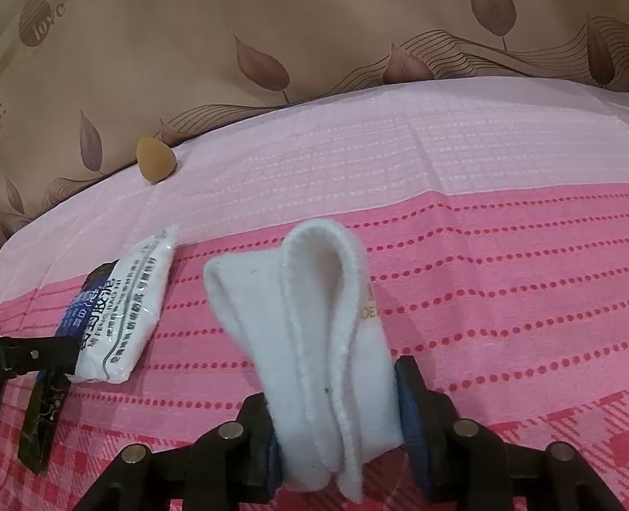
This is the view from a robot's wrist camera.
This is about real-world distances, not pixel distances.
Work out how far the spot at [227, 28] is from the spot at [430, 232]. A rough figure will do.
Approximately 30 cm.
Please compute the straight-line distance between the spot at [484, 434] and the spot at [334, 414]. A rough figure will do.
Around 4 cm.
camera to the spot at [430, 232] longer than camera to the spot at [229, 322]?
yes
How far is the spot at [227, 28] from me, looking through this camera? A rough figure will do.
About 28 cm.
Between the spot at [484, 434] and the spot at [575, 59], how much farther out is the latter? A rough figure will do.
Around 19 cm, I think.
